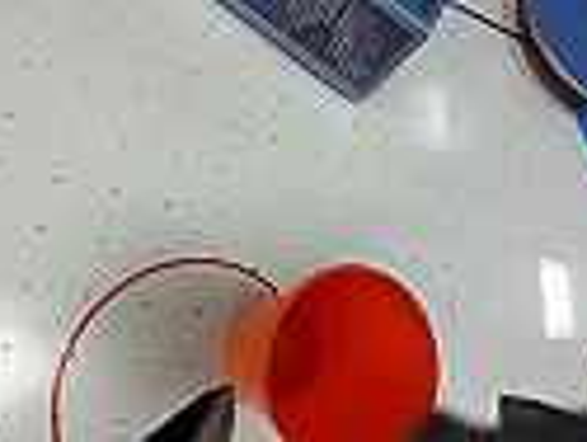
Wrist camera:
The distance of the orange cup at column 349, row 359 from point column 288, row 336 is about 1.4 in.
The distance of point column 363, row 101 from point column 30, row 345 is about 9.1 in.
The distance of point column 457, row 119 from point column 284, row 256 is about 6.8 in.
The distance of point column 321, row 359 from point column 326, row 256 is about 2.3 in.
Of point column 363, row 101 and the orange cup at column 349, row 359, the shallower in depth is the orange cup at column 349, row 359.
The camera is separated from point column 457, row 119 by 12.3 in.
Between point column 30, row 345 and point column 288, row 336, the nearer to the camera turns out to be point column 30, row 345.
